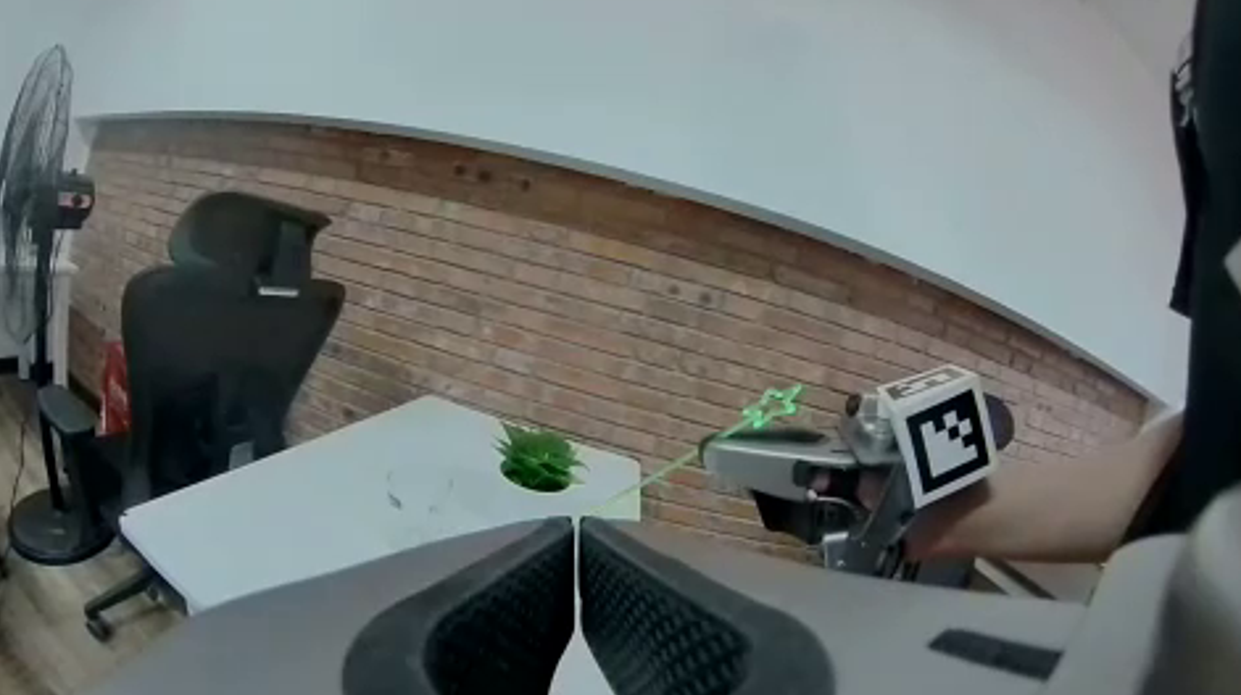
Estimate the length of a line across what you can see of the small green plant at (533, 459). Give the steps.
Physical size ≈ 11.8 cm
Edges: (502, 455), (581, 466)
Apparent size = √((581 - 502)² + (466 - 455)²) = 80 px
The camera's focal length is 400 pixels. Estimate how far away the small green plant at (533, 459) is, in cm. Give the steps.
Depth = focal length × physical size / apparent size = 400 × 11.8 / 80 = 59.0 cm
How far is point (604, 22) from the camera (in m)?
0.870
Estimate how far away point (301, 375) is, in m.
0.892
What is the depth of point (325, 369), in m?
1.114
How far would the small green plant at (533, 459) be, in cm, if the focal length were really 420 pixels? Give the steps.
Depth = focal length × physical size / apparent size = 420 × 11.8 / 80 = 62.0 cm
